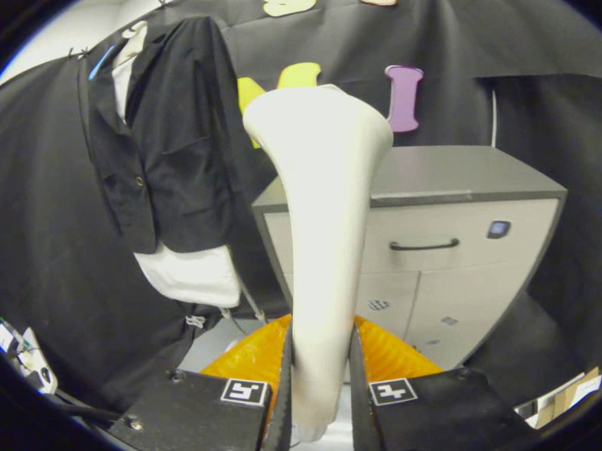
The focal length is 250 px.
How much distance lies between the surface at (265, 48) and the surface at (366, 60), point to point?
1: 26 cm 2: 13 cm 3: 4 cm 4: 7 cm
1: 26 cm
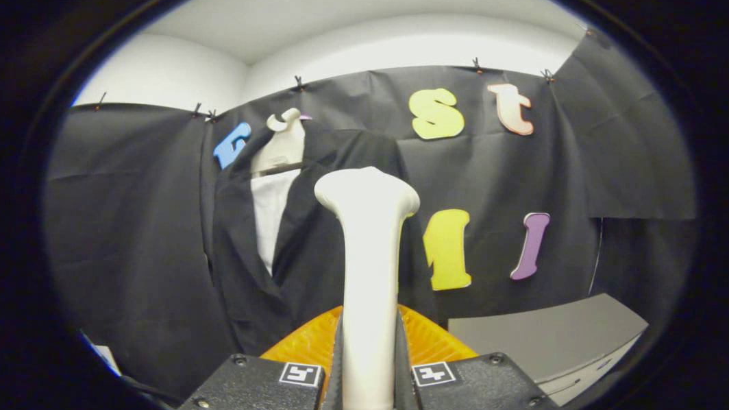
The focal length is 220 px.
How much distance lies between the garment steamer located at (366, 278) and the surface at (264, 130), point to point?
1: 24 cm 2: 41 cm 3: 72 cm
2: 41 cm
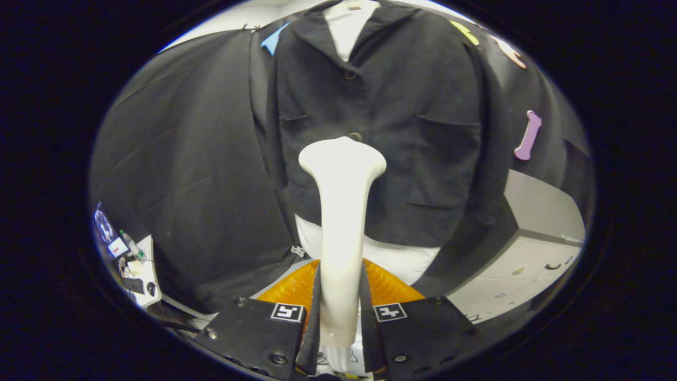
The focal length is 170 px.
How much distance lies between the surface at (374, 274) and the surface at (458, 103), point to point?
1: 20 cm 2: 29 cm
1: 20 cm
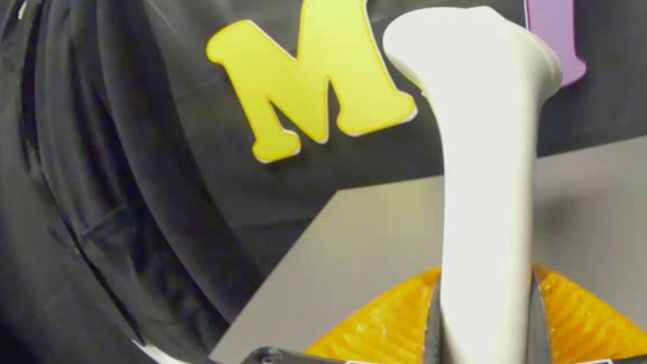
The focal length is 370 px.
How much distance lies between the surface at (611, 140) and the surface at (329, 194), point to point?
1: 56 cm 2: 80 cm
1: 56 cm
